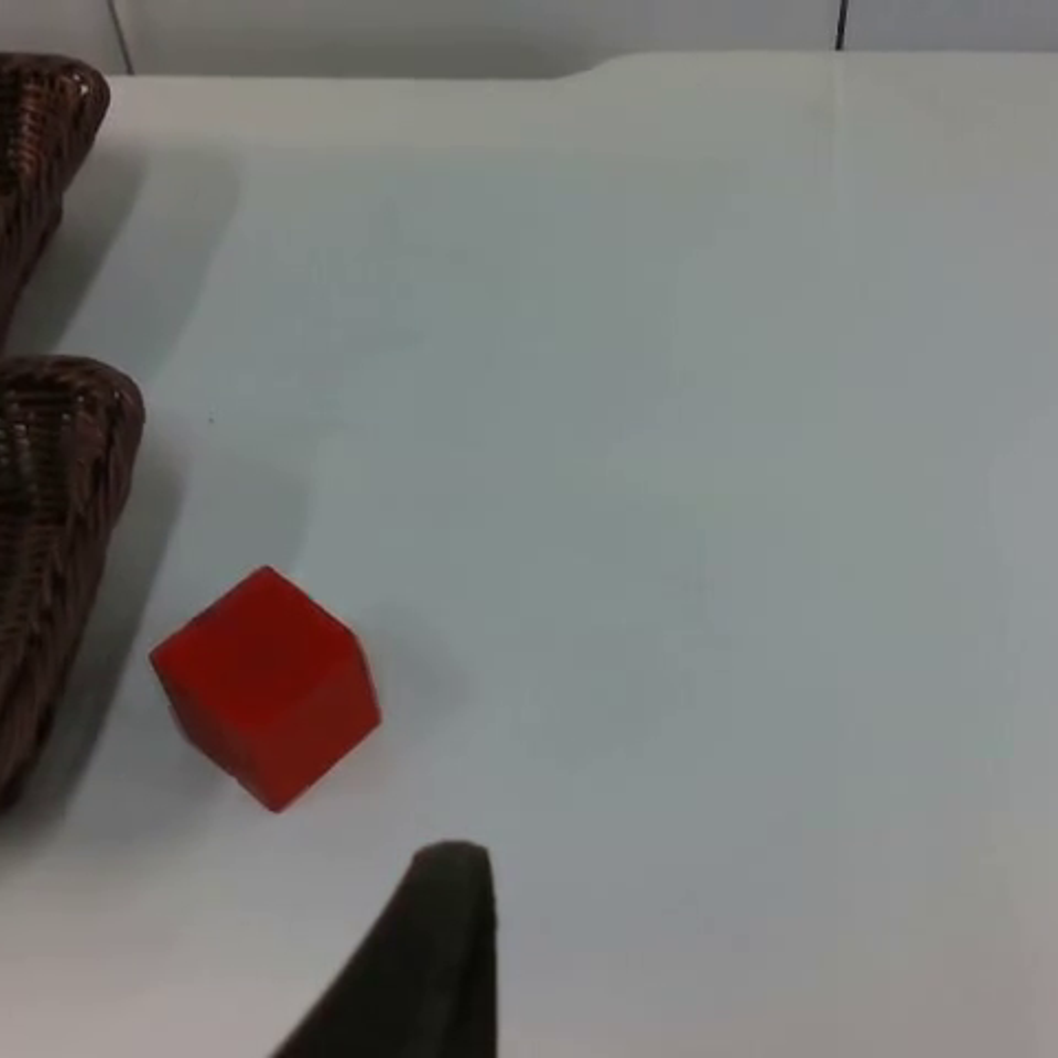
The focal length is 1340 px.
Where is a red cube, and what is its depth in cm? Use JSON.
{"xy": [263, 677], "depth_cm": 41.3}
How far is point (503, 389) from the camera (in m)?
0.565
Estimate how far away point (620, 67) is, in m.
0.725
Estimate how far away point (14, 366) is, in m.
0.489
